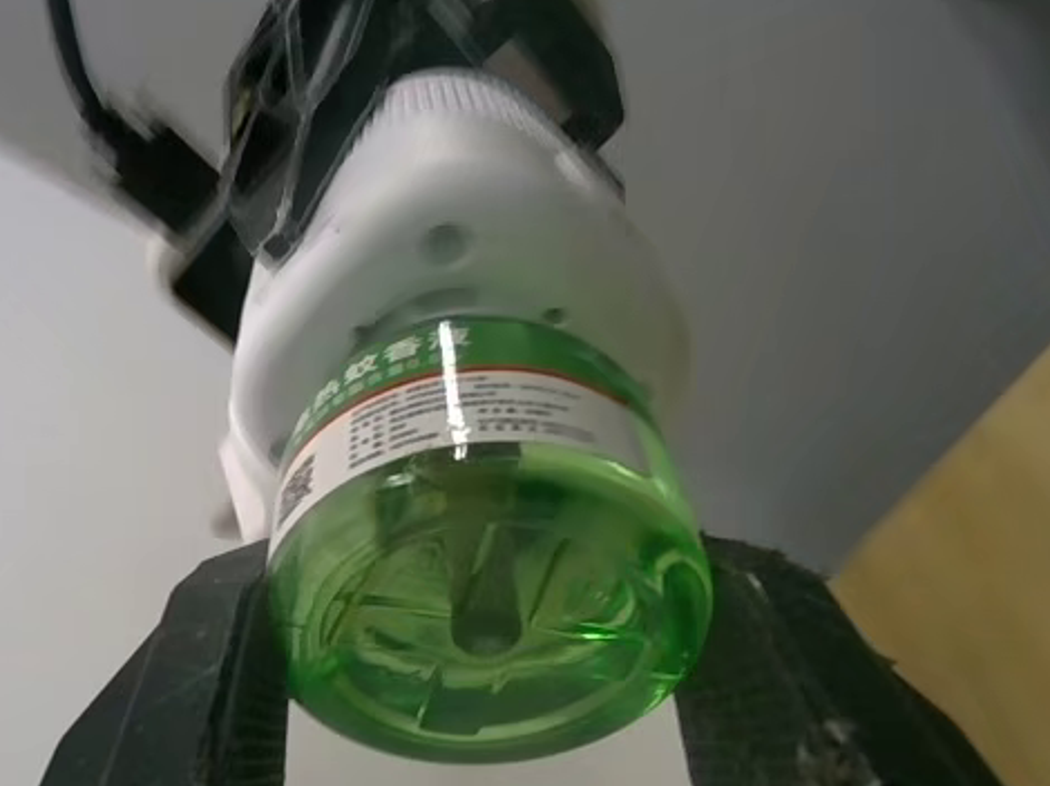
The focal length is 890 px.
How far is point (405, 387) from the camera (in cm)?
8.3
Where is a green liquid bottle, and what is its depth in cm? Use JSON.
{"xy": [483, 496], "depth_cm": 7.5}
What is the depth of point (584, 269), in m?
0.105
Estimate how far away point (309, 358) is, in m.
0.108
